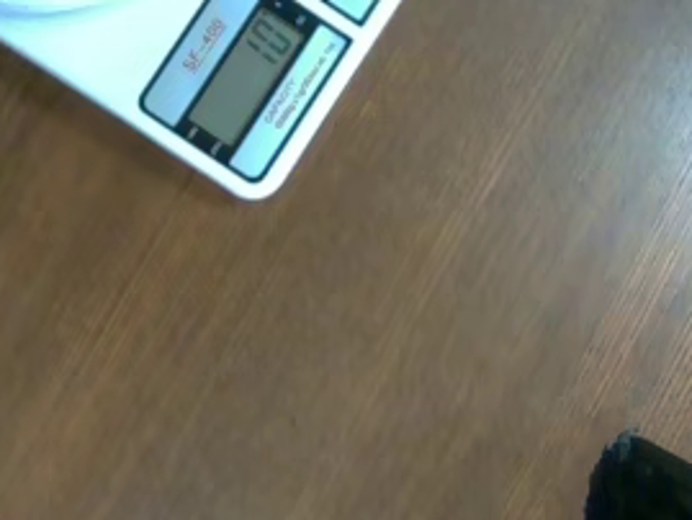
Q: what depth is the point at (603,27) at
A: The depth is 34.7 cm.
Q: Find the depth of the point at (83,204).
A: Depth: 32.1 cm.
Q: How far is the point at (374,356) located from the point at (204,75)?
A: Close to 12.6 cm.
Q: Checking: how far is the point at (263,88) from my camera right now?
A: The depth is 31.3 cm.
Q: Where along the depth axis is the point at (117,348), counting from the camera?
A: Depth: 32.2 cm.
